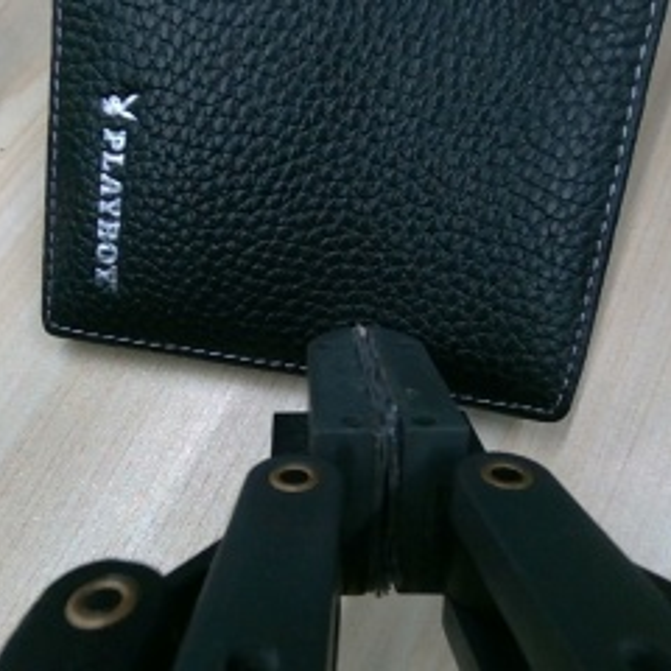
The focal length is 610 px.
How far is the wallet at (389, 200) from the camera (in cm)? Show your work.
Physical span: about 9.2 cm
Opposite edges: (49, 186), (619, 210)
Span in the image = sqrt((619 - 49)^2 + (210 - 186)^2) = 571 px
Distance from the camera = focal length * physical span / span in the image = 610 * 9.2 / 571 = 9.8 cm
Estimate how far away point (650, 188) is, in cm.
13.1
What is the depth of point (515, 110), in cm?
9.3
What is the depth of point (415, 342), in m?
0.094
